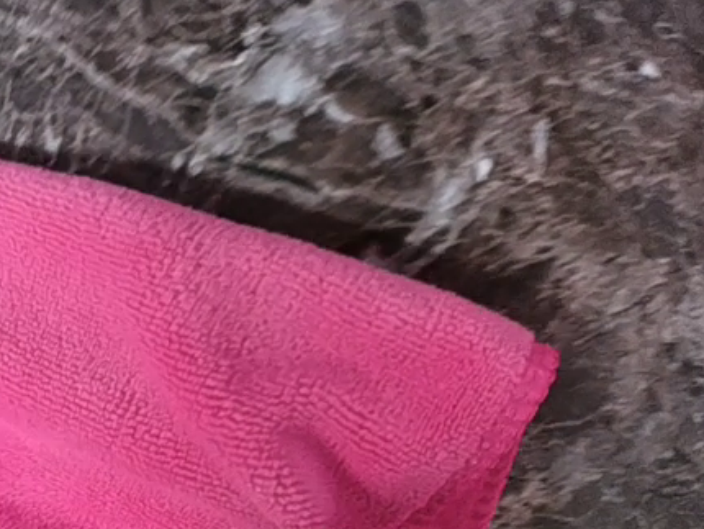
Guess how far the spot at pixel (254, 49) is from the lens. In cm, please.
About 10.4 centimetres.

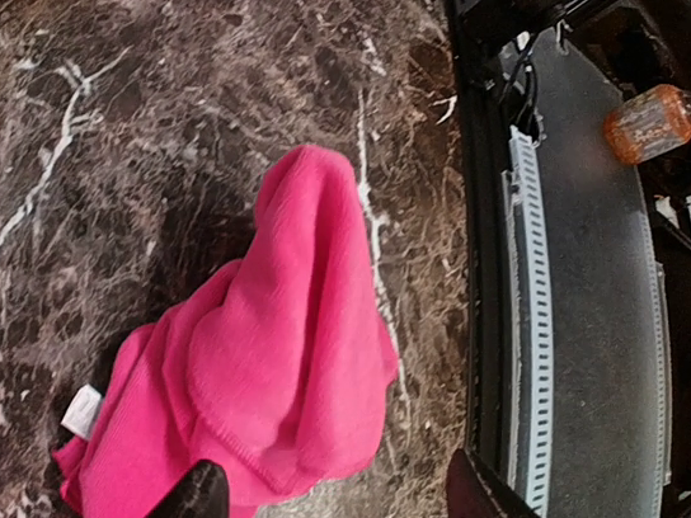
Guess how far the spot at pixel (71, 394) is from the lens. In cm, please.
About 19.7 centimetres.

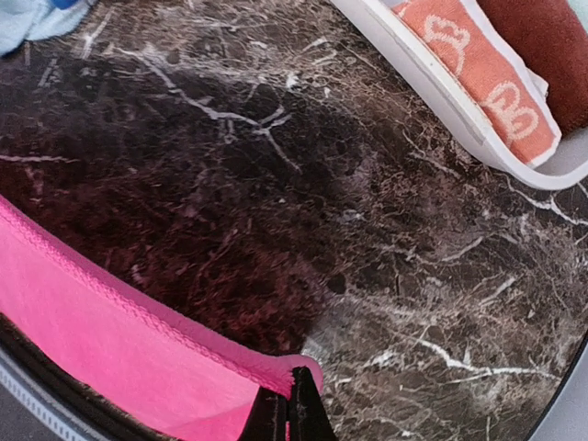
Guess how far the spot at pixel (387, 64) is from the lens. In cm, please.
About 23.4 centimetres.

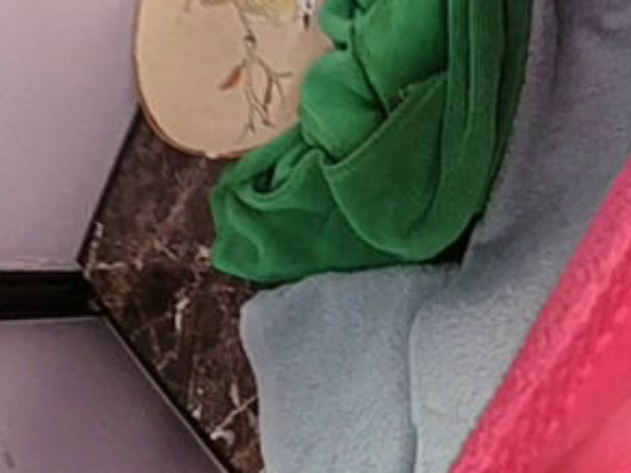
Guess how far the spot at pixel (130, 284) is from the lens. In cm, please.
About 53.6 centimetres.

